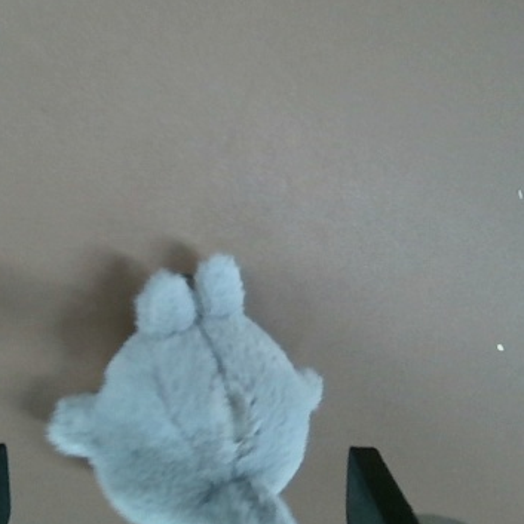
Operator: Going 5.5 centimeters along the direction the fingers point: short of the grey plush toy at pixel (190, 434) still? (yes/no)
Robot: No
